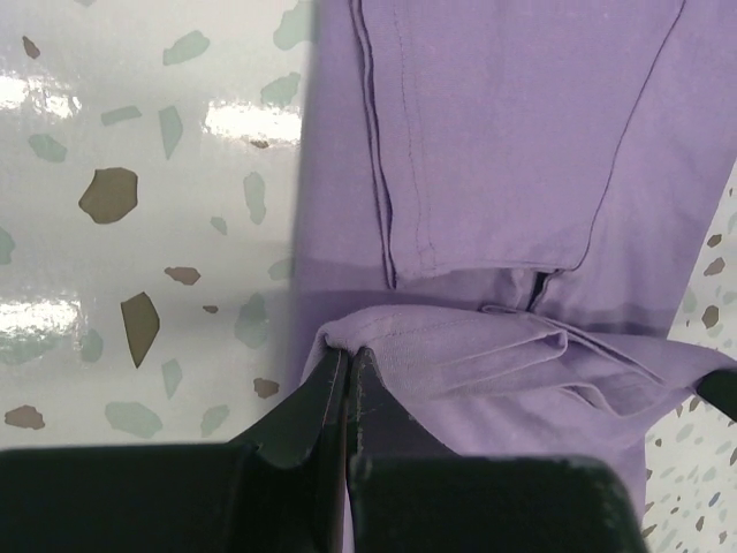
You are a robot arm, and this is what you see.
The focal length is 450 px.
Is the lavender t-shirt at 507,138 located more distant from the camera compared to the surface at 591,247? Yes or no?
No
